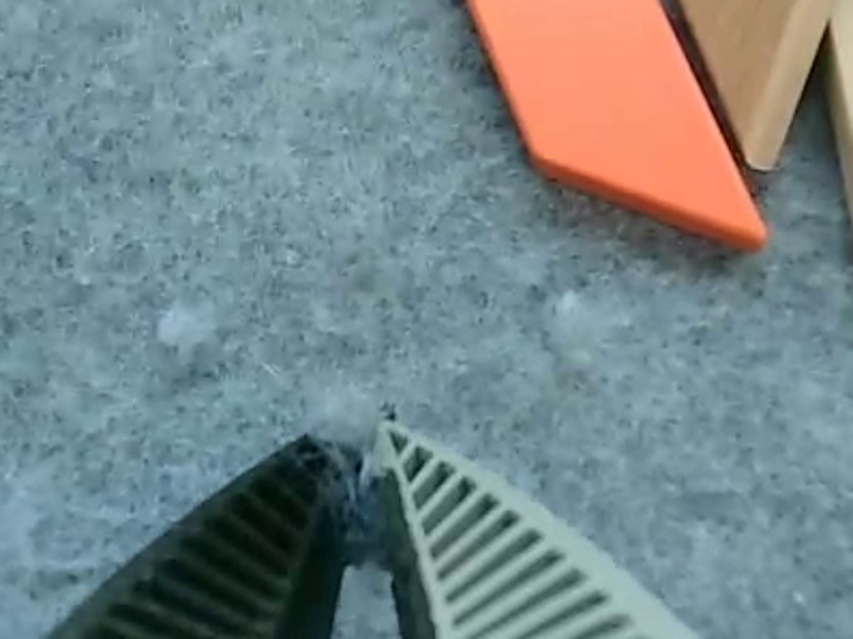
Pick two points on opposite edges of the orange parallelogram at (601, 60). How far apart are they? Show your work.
Actual span: about 2.5 cm
Edges: (511, 103), (672, 28)
Apparent span = sqrt((672 - 511)^2 + (103 - 28)^2) = 178 px
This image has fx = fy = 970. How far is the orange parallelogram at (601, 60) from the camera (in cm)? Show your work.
Depth = focal length * actual span / apparent span = 970 * 2.5 / 178 = 13.6 cm
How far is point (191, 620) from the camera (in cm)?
9.5
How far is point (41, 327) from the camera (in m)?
0.163
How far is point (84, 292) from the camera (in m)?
0.163
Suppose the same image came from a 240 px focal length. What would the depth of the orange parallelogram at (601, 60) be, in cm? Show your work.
Depth = focal length * actual span / apparent span = 240 * 2.5 / 178 = 3.4 cm
